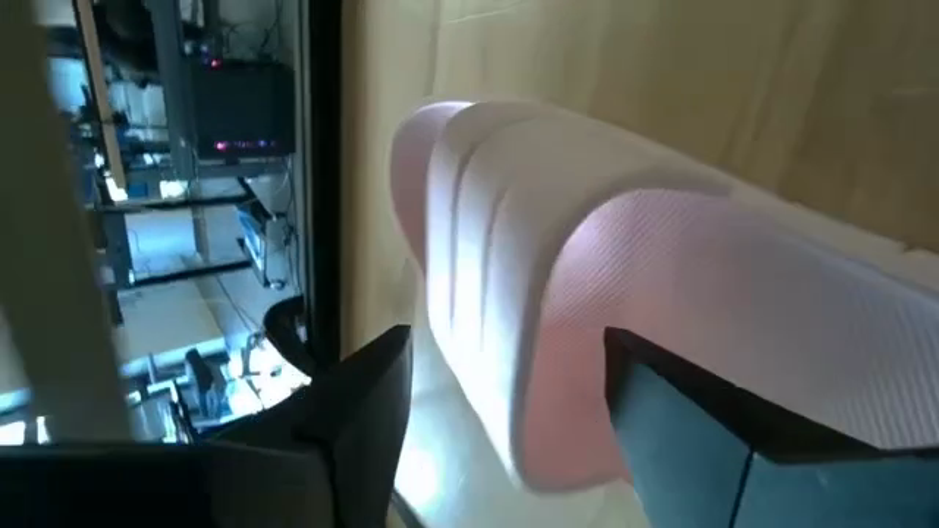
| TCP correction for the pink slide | Right: 6 cm; up: 1 cm. |
